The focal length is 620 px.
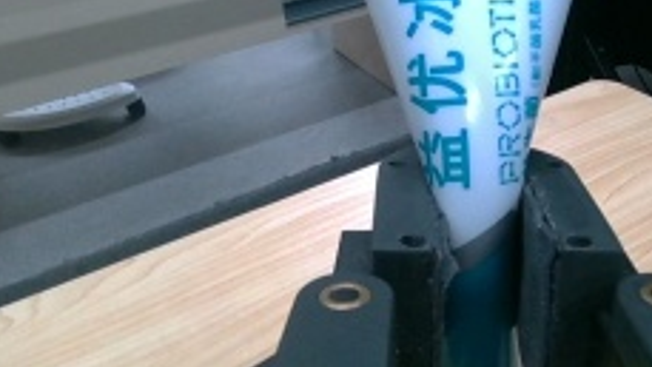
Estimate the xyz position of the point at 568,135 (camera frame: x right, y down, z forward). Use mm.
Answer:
(193, -38, 471)

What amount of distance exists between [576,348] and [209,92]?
6.579 feet

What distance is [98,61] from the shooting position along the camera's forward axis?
1.325 metres

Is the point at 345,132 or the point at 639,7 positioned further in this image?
the point at 345,132

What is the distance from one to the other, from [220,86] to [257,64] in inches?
7.02

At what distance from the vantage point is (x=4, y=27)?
4.013 feet

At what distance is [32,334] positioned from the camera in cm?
37.6

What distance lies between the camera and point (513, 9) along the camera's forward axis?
0.075 meters

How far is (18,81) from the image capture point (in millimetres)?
1281

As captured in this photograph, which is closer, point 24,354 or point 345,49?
point 24,354

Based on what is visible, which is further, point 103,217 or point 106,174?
point 106,174

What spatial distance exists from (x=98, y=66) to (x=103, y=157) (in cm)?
48.4

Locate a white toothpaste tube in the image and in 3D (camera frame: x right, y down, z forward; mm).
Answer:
(474,7), at (19, -22, 75)

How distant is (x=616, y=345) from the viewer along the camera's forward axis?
6.9cm

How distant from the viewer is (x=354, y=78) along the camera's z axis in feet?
6.531

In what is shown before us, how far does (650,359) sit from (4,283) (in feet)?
4.940

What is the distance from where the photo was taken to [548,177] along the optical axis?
0.091 m

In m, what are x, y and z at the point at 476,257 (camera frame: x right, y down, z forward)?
(0.022, 0.011, 0.090)
